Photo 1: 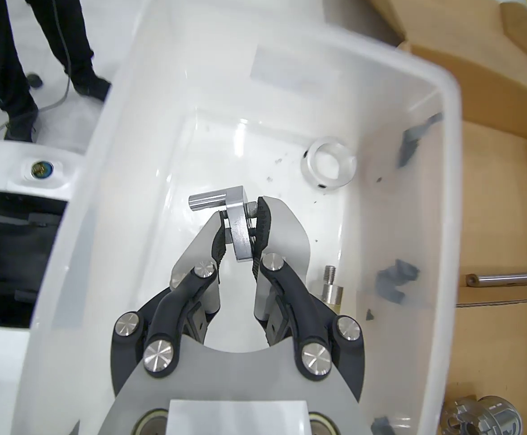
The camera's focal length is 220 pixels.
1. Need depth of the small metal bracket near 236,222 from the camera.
116mm.
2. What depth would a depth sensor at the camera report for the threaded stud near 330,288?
178mm.
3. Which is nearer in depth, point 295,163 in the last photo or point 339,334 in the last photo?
Point 339,334 in the last photo.
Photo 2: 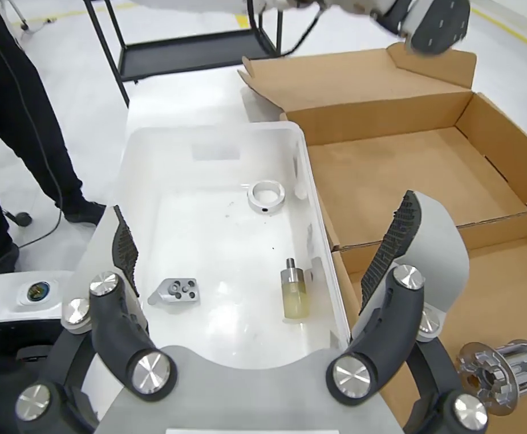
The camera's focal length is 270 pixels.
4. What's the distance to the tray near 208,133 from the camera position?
314mm.
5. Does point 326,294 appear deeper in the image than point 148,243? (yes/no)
No.
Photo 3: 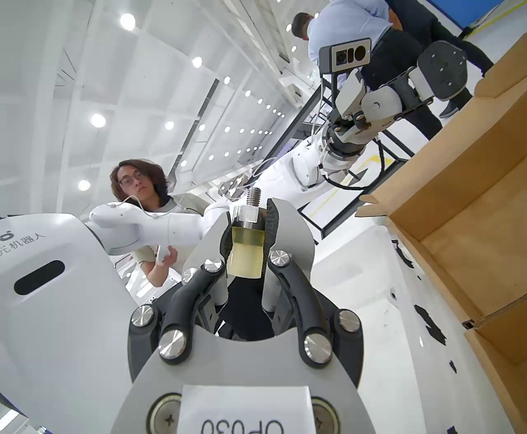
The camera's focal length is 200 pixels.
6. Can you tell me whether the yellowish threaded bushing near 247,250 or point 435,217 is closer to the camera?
The yellowish threaded bushing near 247,250.
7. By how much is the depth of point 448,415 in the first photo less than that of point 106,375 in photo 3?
77mm.
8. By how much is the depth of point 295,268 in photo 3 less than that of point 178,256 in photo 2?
239mm.
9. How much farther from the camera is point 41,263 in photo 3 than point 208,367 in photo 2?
235mm.
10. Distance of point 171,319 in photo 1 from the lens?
66mm.
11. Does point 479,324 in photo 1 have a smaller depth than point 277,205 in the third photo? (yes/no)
No.
